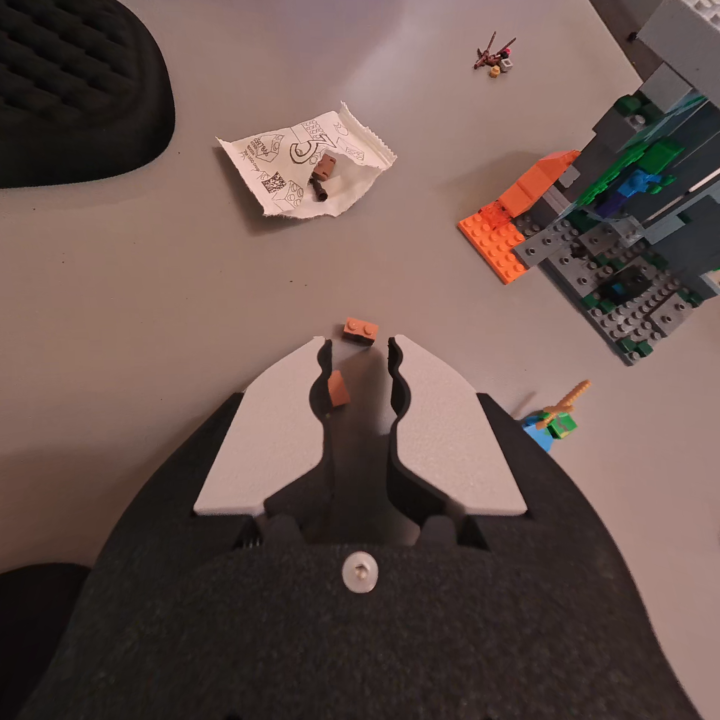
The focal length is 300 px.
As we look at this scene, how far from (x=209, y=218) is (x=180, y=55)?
126 mm

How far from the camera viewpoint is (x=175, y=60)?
0.621ft

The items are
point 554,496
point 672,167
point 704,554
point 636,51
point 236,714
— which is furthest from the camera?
point 636,51

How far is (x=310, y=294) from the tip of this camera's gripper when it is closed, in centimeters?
3.9

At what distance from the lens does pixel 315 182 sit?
0.556ft

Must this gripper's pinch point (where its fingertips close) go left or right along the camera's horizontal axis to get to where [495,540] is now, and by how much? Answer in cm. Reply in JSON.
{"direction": "right", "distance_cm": 2.6}

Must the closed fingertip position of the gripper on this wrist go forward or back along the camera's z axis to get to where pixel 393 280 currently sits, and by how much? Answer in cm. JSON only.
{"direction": "forward", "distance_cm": 2.5}

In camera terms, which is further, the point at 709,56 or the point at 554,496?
the point at 709,56

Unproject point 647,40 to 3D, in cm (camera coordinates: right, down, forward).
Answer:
(11.7, -13.0, 12.3)

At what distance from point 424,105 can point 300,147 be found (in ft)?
0.41

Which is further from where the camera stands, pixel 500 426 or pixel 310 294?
pixel 310 294

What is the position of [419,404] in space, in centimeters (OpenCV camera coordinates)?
(1.8, 1.3, 9.0)

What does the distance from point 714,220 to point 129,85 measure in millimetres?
330

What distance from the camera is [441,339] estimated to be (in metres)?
0.16

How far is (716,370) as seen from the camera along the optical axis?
7.48 inches

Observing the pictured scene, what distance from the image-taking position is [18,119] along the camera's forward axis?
0.451ft

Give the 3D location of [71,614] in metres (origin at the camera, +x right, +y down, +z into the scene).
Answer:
(-0.091, 0.080, 0.095)

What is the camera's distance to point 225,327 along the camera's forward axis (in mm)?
145

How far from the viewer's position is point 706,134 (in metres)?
0.16

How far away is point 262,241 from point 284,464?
0.432 ft

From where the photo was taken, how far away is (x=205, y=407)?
133mm

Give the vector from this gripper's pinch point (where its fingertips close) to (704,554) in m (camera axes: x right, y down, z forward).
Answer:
(0.173, 0.107, 0.008)

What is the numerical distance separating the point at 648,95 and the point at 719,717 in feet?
0.89

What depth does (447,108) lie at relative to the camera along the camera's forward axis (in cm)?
22.1

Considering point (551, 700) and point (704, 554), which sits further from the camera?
point (704, 554)

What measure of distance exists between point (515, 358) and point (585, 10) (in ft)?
1.30

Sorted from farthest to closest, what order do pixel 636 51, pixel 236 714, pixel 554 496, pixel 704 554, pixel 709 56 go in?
pixel 636 51, pixel 704 554, pixel 709 56, pixel 554 496, pixel 236 714
